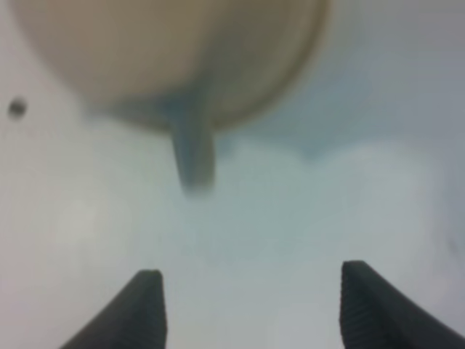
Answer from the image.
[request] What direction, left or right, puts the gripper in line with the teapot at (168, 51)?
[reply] left
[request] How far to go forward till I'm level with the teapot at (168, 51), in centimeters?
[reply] roughly 7 cm
